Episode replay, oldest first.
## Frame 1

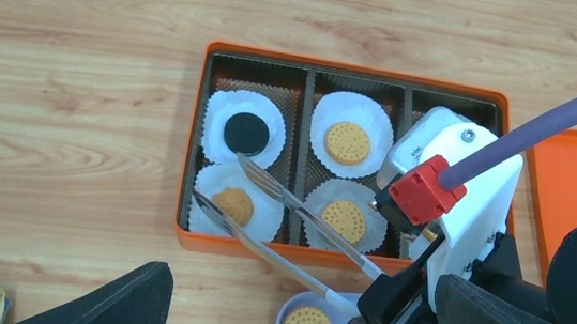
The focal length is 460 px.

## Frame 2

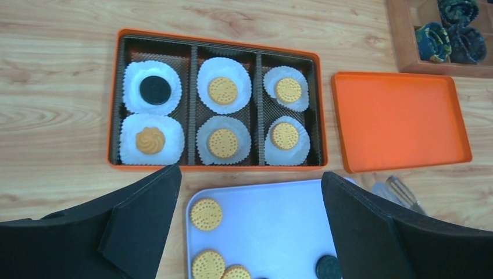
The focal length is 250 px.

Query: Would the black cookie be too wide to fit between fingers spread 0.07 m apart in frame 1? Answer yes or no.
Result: no
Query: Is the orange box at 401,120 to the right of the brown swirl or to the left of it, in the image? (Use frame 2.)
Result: right
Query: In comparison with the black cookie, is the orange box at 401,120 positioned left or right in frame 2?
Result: right
